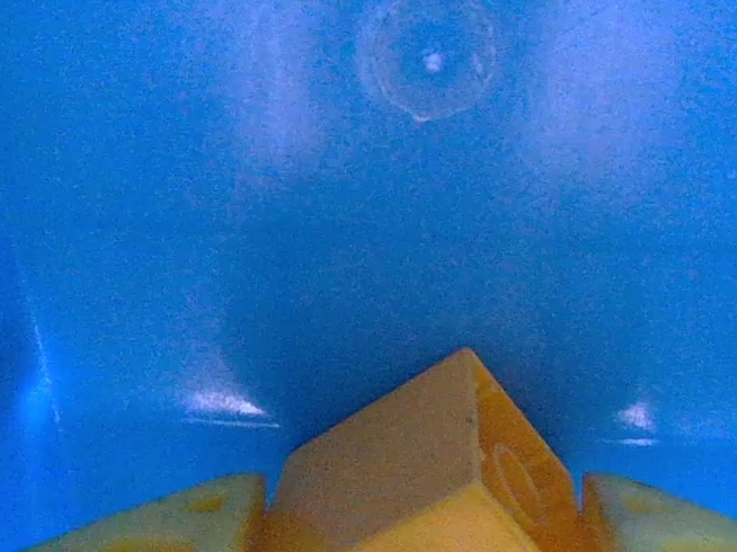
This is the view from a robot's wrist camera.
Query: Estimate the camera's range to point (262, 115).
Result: Approximately 82 millimeters
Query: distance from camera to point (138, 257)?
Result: Approximately 92 millimeters
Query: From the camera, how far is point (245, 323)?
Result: Approximately 95 millimeters
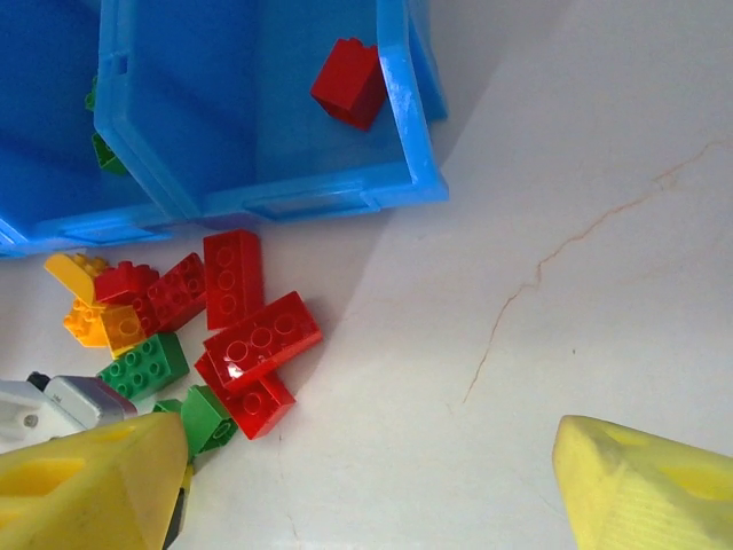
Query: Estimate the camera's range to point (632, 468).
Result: Approximately 69 millimeters
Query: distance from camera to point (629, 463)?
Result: Approximately 70 millimeters
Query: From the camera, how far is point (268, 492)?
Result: Approximately 288 millimeters
